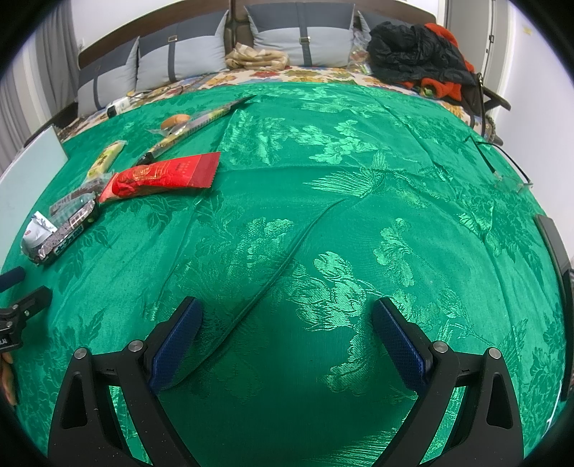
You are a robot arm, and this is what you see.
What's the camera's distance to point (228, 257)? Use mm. 136 millimetres
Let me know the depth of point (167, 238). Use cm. 14.7 centimetres
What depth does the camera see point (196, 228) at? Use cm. 15.1 centimetres
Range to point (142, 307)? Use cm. 11.5 centimetres
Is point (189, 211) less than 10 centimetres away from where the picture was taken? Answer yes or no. No
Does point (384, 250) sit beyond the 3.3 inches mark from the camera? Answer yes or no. Yes
